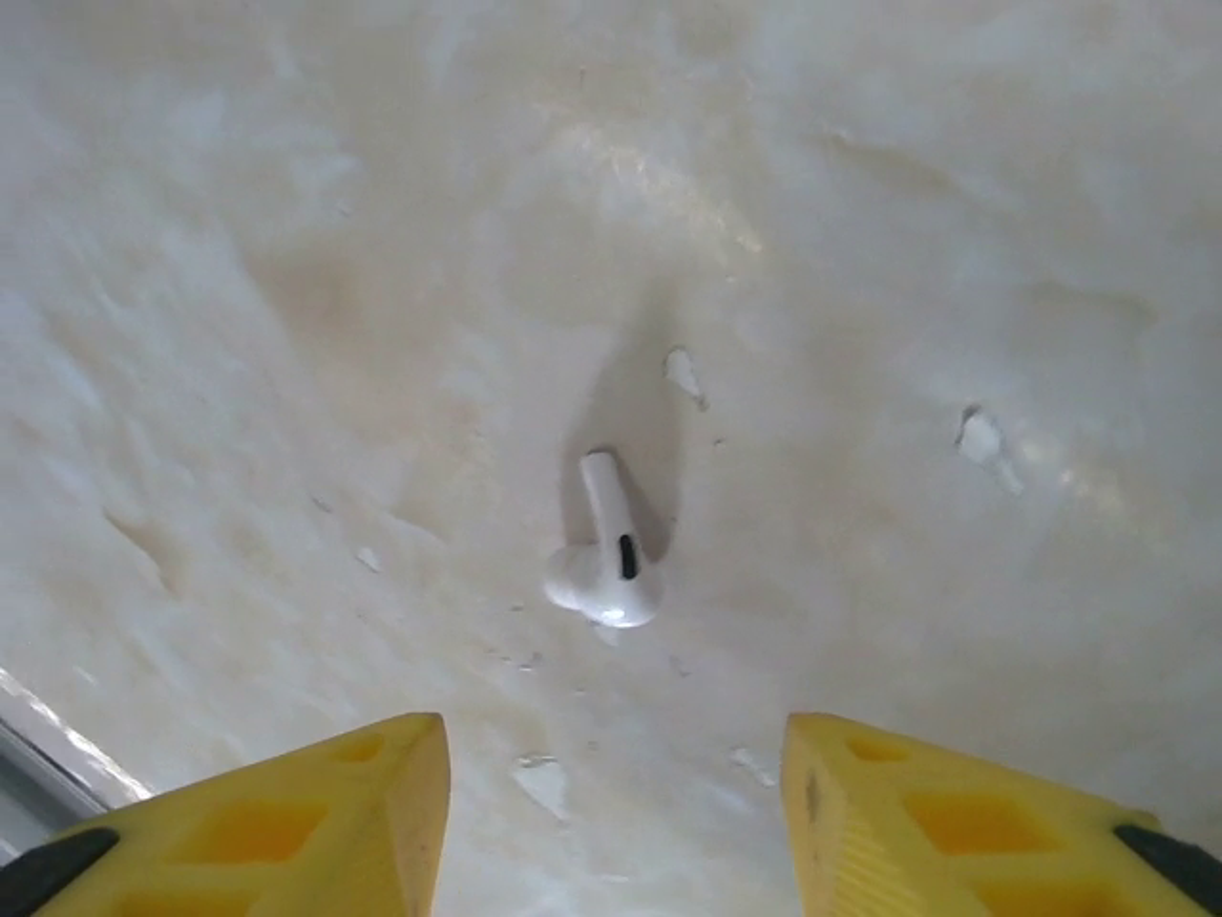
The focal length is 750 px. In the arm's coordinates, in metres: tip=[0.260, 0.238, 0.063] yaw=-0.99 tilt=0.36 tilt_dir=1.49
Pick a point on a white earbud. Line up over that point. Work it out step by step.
White earbud: pixel (604, 581)
Spot straight below the gripper: (696, 586)
Error right in the image ≈ -0.015 m
Error up in the image ≈ 0.004 m
Image right, in the arm's axes = (cos(yaw), sin(yaw)) = (cos(-0.99), sin(-0.99)) = (0.549, -0.836)
Image up, in the arm's axes = (-sin(yaw), cos(yaw)) = (0.836, 0.549)
Move = error right × image right + error up × image up = -0.015 × (0.549, -0.836) + 0.004 × (0.836, 0.549) = (-0.005, 0.015) m
Target = tip + move = (0.260, 0.238) + (-0.005, 0.015) = (0.255, 0.253) m
Distance to move = √((-0.005)² + 0.015²) = 0.016 m
Lined up before the move (within 0.02 m)? 0.016 < 0.02, so yes
